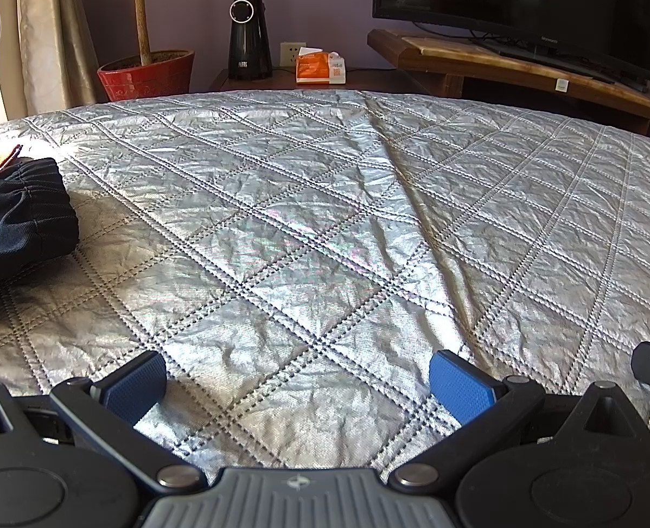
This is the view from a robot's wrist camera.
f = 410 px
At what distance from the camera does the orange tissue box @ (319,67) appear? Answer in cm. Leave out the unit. 97.4
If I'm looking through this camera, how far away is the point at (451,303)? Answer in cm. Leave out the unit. 18.9
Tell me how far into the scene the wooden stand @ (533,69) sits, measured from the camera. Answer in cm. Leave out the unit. 84.7
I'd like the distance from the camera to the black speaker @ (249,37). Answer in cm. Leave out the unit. 96.1
